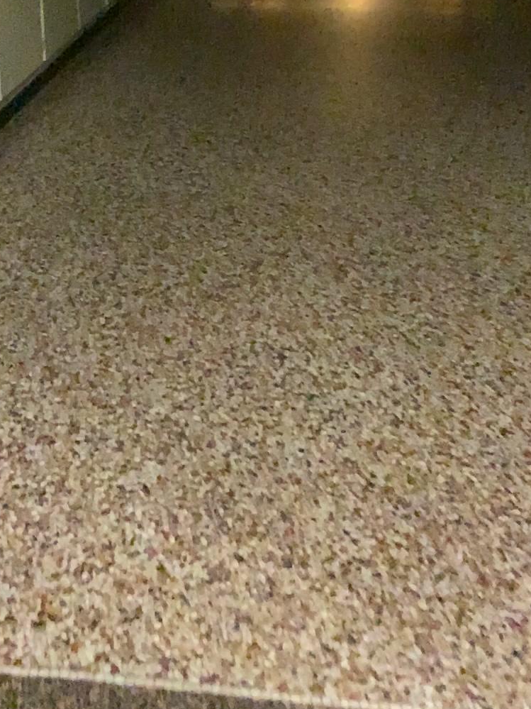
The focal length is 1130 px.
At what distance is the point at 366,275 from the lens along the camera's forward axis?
10.7 feet

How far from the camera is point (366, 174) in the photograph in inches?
159

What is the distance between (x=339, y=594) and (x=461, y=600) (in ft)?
0.71

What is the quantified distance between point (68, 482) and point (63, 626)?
42cm

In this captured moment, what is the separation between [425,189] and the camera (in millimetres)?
3910

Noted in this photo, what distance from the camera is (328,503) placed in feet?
7.62

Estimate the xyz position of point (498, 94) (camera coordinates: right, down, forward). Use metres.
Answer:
(1.03, -1.15, 4.94)

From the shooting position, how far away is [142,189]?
12.6ft

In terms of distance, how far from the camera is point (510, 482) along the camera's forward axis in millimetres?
2403

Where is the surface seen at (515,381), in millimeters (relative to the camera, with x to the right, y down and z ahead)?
(601, 62, 2765)

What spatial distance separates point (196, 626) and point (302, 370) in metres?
0.91

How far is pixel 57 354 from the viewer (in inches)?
111

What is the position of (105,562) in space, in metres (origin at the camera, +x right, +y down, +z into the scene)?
(-0.30, 0.38, 2.14)

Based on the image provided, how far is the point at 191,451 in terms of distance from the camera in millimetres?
2473

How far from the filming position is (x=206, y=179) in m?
3.96
